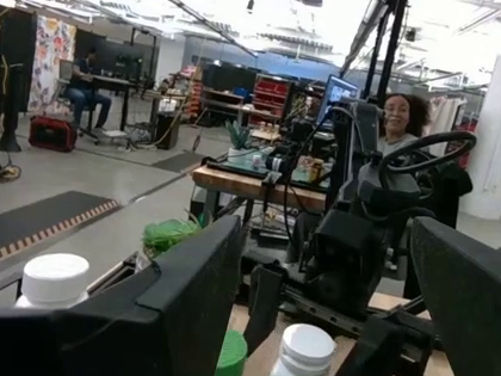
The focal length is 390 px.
Query: With x increasing toward the image's left edge, which of the white bottle at 308,345 or the white cap at 55,283 has the smaller x?
Result: the white bottle
Query: Suppose the white cap at 55,283 were carried across to the other side of the gripper. Would the gripper then be to the right of it, as the camera sees it?
Result: no
